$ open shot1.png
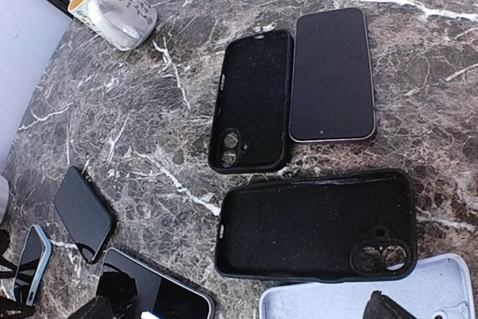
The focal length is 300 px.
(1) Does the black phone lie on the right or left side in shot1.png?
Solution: left
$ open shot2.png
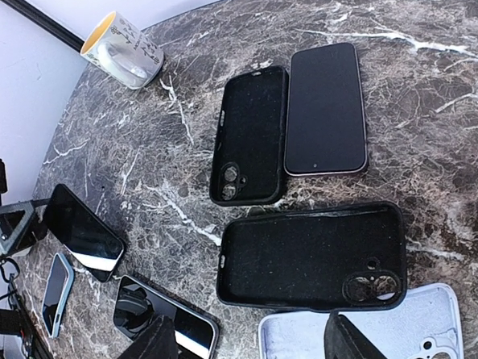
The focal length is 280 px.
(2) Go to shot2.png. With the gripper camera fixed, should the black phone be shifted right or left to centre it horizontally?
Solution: right
